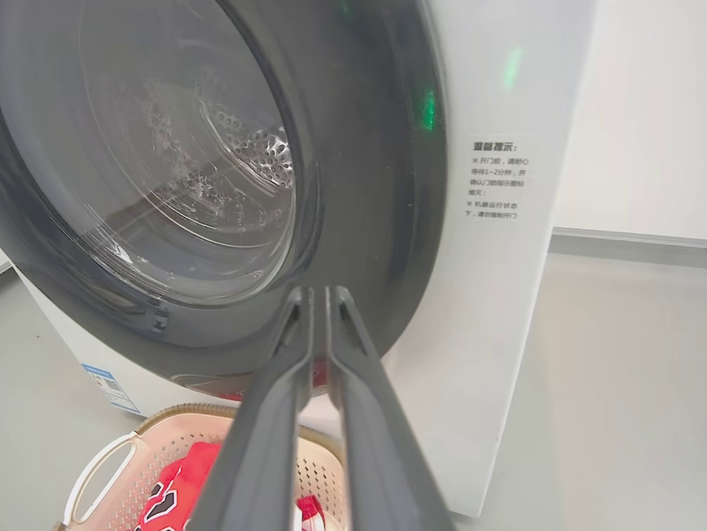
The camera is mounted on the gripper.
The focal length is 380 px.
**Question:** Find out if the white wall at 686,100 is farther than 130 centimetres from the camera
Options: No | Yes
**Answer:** No

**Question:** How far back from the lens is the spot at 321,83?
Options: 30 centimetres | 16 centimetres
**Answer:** 16 centimetres

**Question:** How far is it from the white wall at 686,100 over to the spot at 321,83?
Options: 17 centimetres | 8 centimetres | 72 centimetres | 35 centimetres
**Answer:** 72 centimetres

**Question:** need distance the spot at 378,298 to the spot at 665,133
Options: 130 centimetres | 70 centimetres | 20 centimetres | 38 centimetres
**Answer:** 70 centimetres

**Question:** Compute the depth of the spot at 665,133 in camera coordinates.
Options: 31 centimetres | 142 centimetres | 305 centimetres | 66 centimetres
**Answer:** 66 centimetres

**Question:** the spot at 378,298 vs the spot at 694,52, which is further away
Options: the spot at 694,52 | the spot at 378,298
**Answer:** the spot at 694,52

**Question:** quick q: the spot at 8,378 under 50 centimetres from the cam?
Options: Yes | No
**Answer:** No

